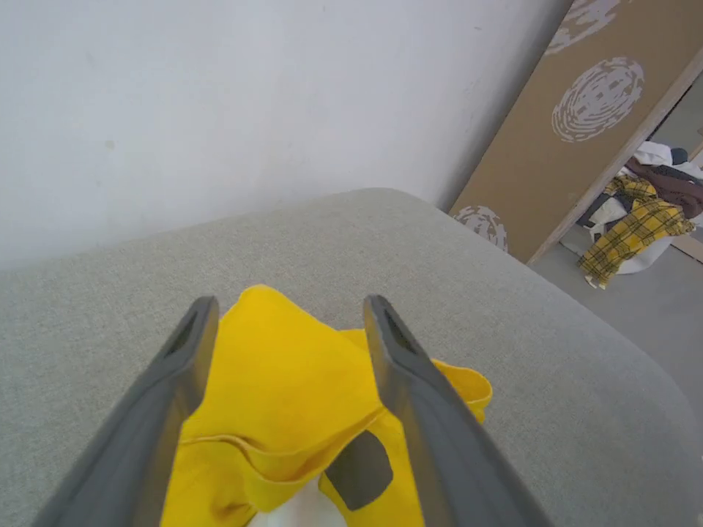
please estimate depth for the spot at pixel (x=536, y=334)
409 millimetres

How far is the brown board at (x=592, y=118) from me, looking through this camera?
779 millimetres

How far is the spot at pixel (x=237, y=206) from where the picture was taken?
529 millimetres

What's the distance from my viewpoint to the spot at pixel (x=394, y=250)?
441 millimetres

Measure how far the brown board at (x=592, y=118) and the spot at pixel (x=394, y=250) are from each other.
622 millimetres

